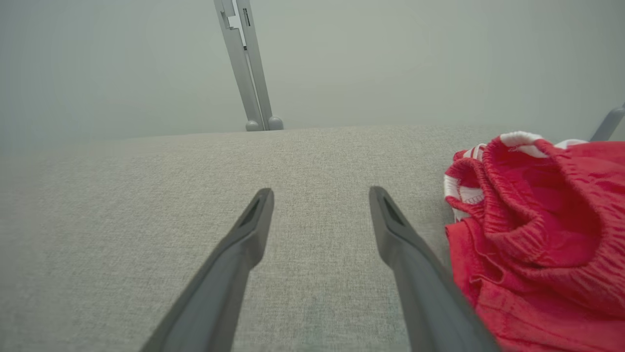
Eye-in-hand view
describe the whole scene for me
a gripper with two dark fingers is reaching over a plain grey textured surface. a crumpled red cloth item with white parts and ribbed edges lies on the right. behind it all is a pale wall with a grey metal upright near the top.
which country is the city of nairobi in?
kenya
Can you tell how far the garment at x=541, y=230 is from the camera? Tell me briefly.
The garment at x=541, y=230 sits about 0.115 m away.
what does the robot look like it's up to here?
probably handling or folding clothing
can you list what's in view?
there's a crumpled red and white piece of fabric, two dark gripper fingers, a grey textured surface, a pale wall and some grey metal bars.
